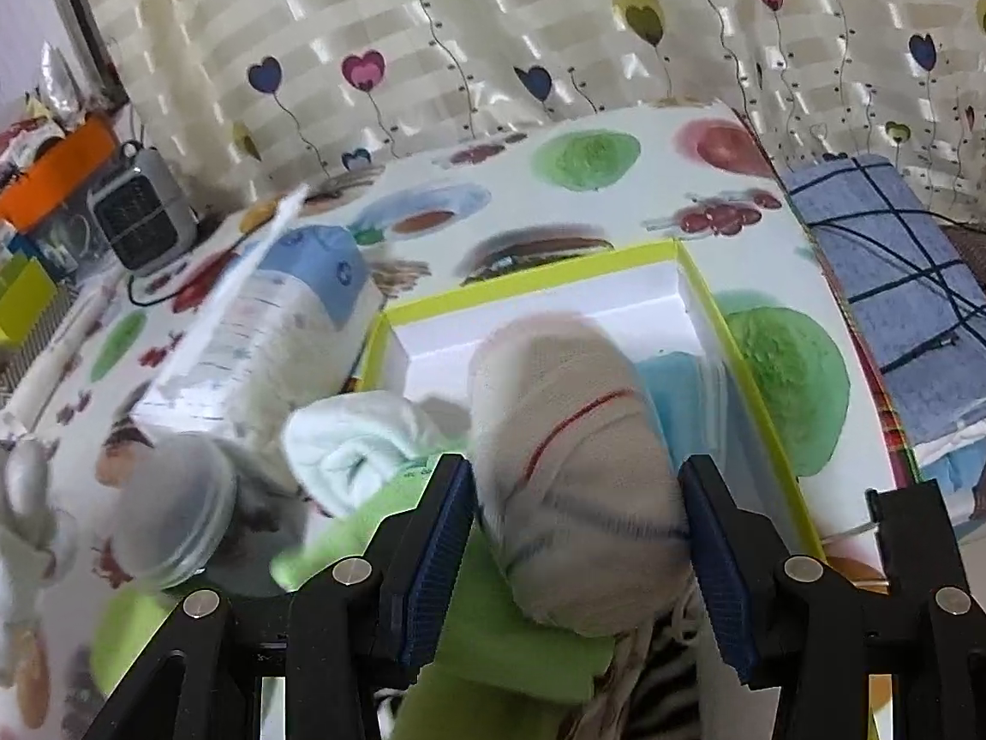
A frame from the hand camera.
The span of the white cloth at (583,517) from edge to edge is 4.2 centimeters.
Between the box at (650,300) and the green cloth at (488,645), the object deeper in the scene is the box.
From the lens, the white cloth at (583,517) is about 10.3 centimeters away.
